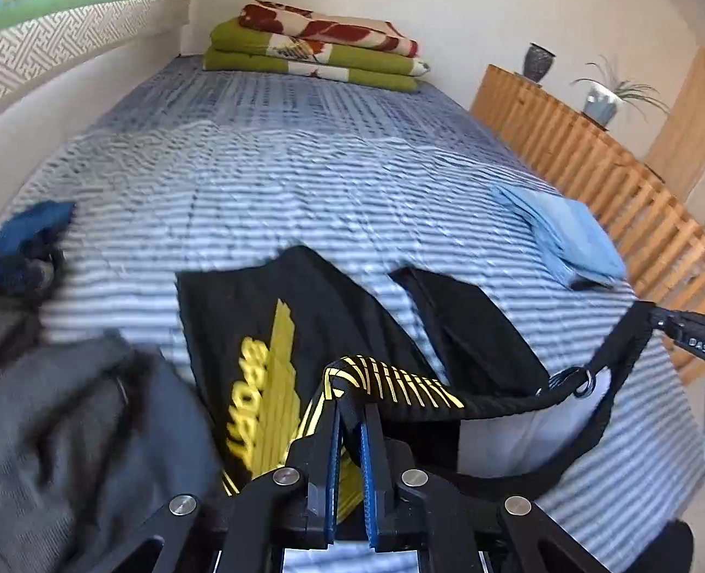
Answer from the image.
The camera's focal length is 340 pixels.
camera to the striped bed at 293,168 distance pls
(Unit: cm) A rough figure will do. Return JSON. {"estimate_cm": 62}
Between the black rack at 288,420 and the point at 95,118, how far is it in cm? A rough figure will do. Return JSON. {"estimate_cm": null}
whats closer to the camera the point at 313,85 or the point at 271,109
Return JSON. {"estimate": "point at 271,109"}
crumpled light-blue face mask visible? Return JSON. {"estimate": false}
